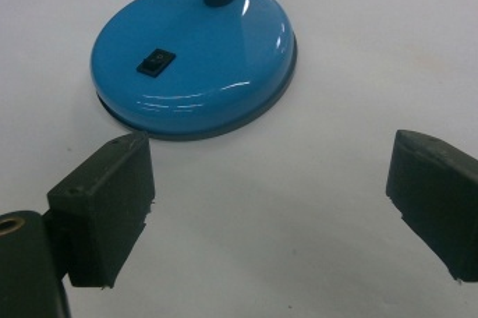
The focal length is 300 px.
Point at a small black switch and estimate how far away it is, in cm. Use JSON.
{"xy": [159, 57], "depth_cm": 18.8}
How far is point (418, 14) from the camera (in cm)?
22.7
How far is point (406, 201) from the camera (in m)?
0.089
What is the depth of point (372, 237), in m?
0.144
